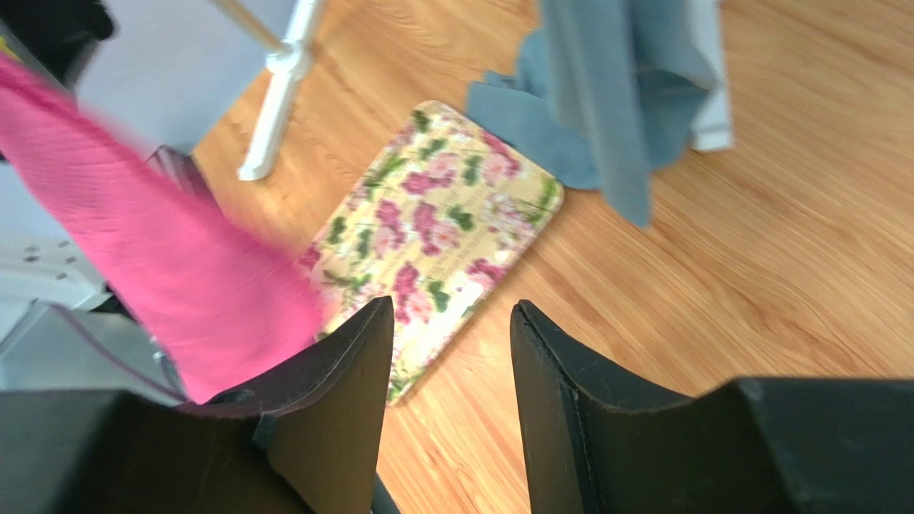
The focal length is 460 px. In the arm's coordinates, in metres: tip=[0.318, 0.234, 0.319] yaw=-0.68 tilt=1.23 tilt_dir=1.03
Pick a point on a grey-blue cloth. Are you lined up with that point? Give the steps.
Grey-blue cloth: pixel (595, 108)
Spot straight below the gripper: (575, 371)
Gap right in the picture ≈ 0.051 m
Gap up in the picture ≈ 0.116 m
Picture right, in the arm's axes = (cos(yaw), sin(yaw)) = (cos(-0.68), sin(-0.68)) = (0.778, -0.629)
Picture up, in the arm's axes = (-sin(yaw), cos(yaw)) = (0.629, 0.778)
Move = gap right × picture right + gap up × picture up = 0.051 × (0.778, -0.629) + 0.116 × (0.629, 0.778) = (0.113, 0.058) m
New position = tip + move = (0.318, 0.234) + (0.113, 0.058) = (0.431, 0.292) m
Distance to move = √(0.113² + 0.058²) = 0.127 m
Lined up (within 0.02 m)? 0.127 ≥ 0.02, so no
